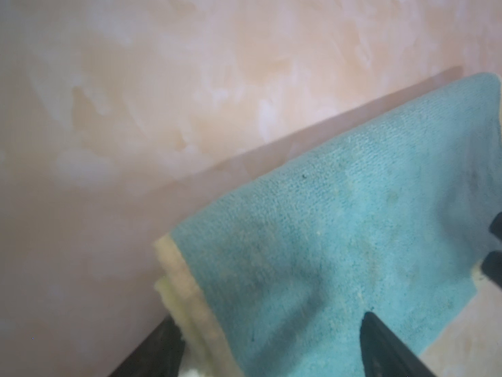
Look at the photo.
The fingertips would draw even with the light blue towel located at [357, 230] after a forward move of 3.6 centimetres.
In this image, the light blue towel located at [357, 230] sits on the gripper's right.
